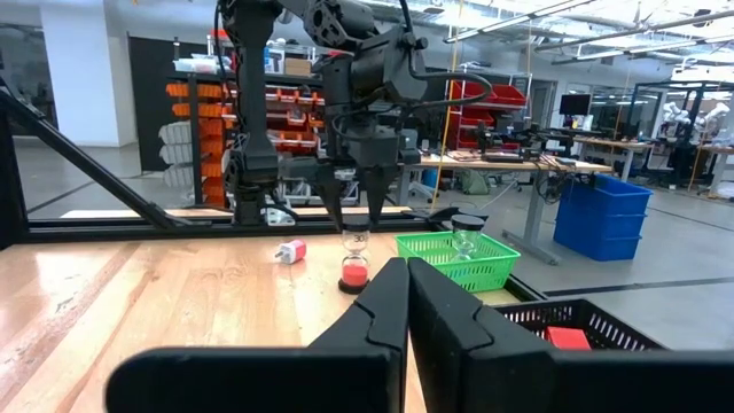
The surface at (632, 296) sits 2.36 metres from the camera.
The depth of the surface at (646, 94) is 5.03 metres.
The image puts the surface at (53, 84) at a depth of 4.39 metres.
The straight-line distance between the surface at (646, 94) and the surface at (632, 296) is 4.01 metres.
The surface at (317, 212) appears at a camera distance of 0.80 metres.
